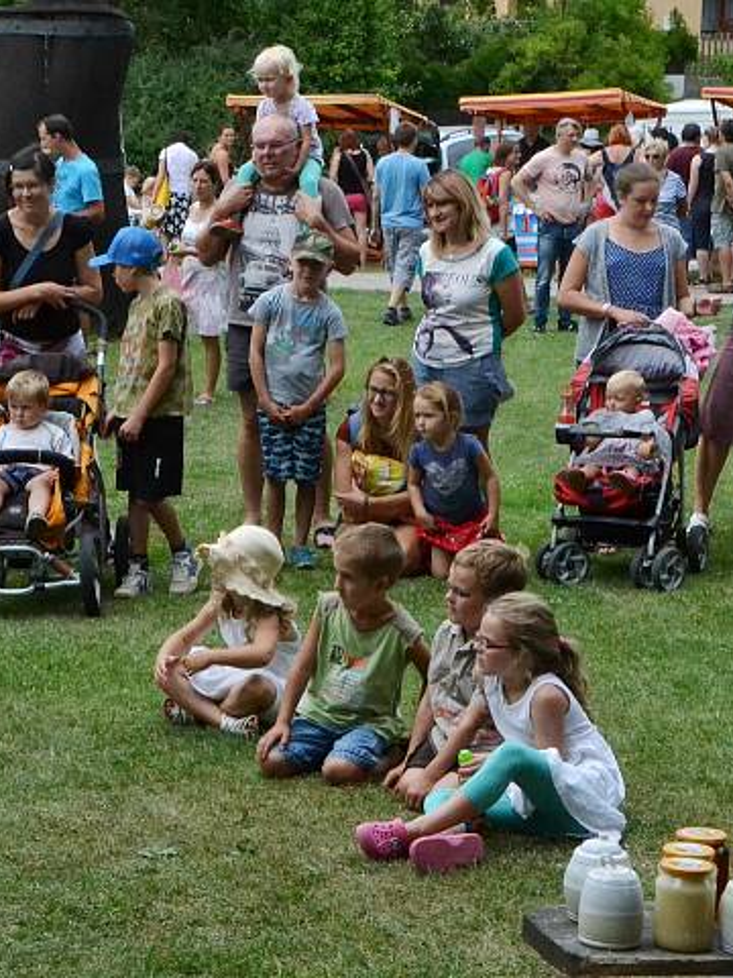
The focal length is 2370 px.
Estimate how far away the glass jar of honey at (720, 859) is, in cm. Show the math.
Edges: (677, 829), (725, 885)
True span ≈ 17.4 cm
Span in pixels = √((725 − 677)² + (885 − 829)²) = 74 px
Distance = focal length × true span ÷ span in pixels = 2370 × 17.4 ÷ 74 = 557.3 cm
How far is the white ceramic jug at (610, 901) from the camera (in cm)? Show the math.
Edges: (620, 853), (619, 950)
True span ≈ 21.6 cm
Span in pixels = √((620 − 619)² + (950 − 853)²) = 97 px
Distance = focal length × true span ÷ span in pixels = 2370 × 21.6 ÷ 97 = 527.8 cm
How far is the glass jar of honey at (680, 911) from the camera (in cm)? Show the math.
Edges: (684, 857), (684, 953)
True span ≈ 21.5 cm
Span in pixels = 953 − 857 = 96 px
Distance = focal length × true span ÷ span in pixels = 2370 × 21.5 ÷ 96 = 530.8 cm
